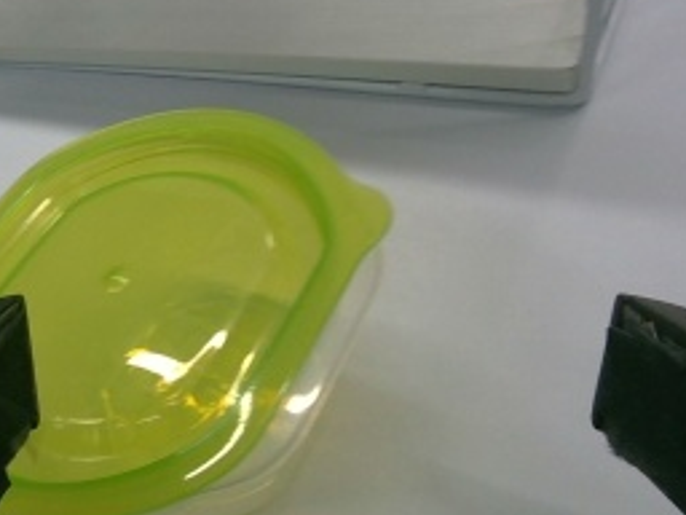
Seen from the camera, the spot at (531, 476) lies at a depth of 14.2 cm.
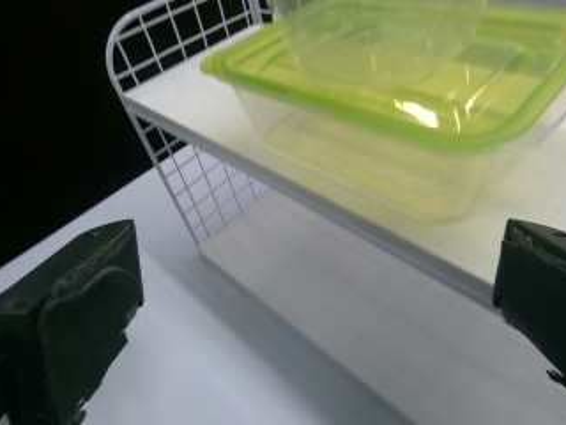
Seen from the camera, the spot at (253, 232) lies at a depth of 43.1 cm.
